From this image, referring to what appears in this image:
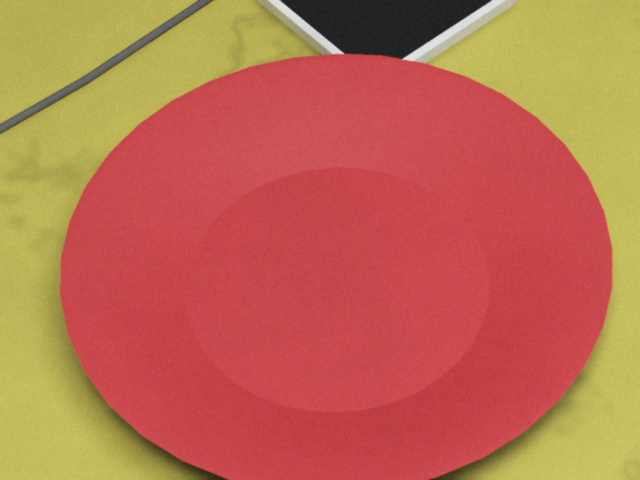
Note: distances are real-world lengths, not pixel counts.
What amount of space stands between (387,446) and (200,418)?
0.179ft

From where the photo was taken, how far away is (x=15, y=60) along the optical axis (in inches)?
24.98

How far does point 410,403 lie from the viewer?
20.97 inches

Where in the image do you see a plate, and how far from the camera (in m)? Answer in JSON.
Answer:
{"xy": [336, 271], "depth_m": 0.566}

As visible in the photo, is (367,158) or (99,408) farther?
(367,158)

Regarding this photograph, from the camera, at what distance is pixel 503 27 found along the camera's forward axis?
2.079ft

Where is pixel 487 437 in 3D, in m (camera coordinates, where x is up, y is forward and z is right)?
(-0.055, 0.510, 0.047)

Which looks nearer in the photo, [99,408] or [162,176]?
[99,408]

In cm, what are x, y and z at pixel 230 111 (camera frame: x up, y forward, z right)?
(4.2, 59.4, -2.9)

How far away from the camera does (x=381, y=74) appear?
23.56 inches

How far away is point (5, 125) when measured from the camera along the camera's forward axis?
0.612 metres

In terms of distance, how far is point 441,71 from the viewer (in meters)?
0.596

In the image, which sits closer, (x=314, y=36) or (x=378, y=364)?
(x=378, y=364)

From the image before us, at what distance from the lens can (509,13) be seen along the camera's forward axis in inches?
25.11

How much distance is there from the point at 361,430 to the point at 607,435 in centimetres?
7.2

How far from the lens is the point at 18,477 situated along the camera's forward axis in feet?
1.738

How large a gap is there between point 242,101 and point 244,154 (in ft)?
0.060

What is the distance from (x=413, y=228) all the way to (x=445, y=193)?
1.7 cm
